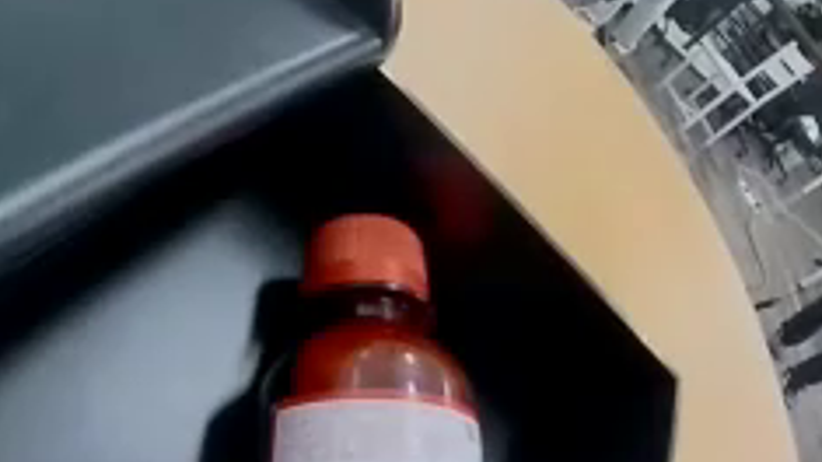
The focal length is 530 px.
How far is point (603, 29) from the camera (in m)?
2.955
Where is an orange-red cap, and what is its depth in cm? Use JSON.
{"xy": [358, 250], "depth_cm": 10.1}
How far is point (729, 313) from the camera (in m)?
0.303
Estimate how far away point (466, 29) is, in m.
0.318
